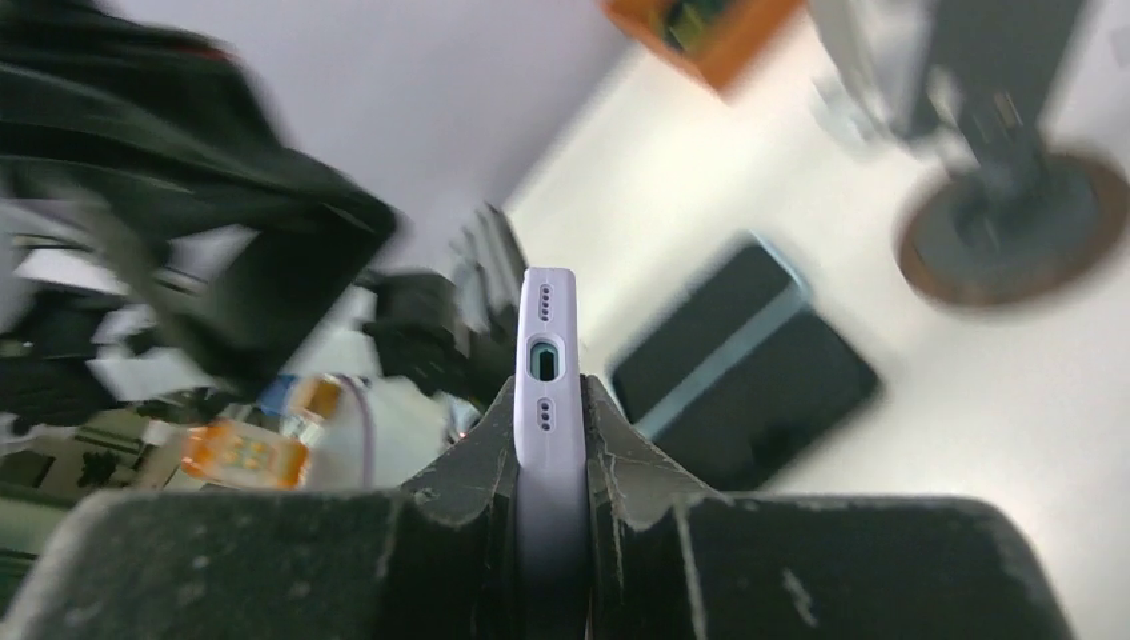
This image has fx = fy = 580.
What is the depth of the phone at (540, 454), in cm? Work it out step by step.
True size: about 1.1 cm
Endpoints: (517, 455), (585, 453)
Size in the image = sqrt((585 - 517)^2 + (455 - 453)^2) = 68 px
Distance = focal length * true size / size in the image = 580 * 1.1 / 68 = 9.4 cm
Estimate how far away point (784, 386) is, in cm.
32.4
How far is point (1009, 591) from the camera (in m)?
0.031
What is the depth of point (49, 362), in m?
0.398
